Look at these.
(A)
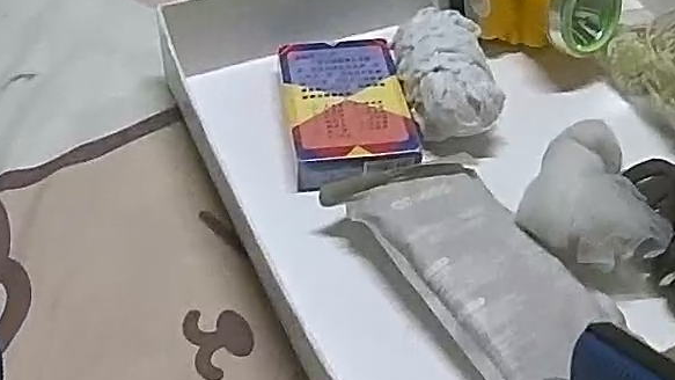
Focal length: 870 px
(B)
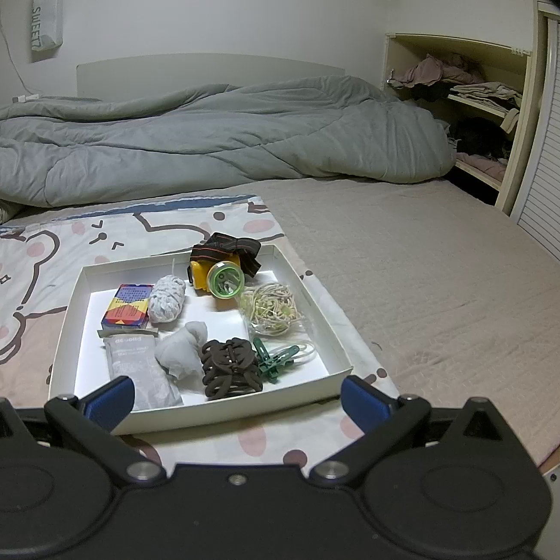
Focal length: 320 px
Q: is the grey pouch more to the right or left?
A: Left.
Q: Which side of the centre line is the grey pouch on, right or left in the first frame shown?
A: Right.
